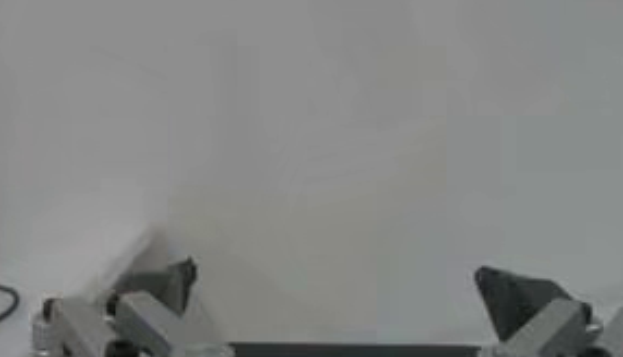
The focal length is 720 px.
Operator: Find the distance between the surface at (x=615, y=136) and the camera.
Robot: 67.2 centimetres.
Operator: I want to know how far the surface at (x=571, y=53) is from the camera.
Robot: 65.7 centimetres.
Operator: What's the range from the camera to the surface at (x=127, y=31)?
Robot: 70.2 centimetres.
Operator: Checking: how far is the surface at (x=262, y=99) from my camera right now?
Robot: 70.4 centimetres.
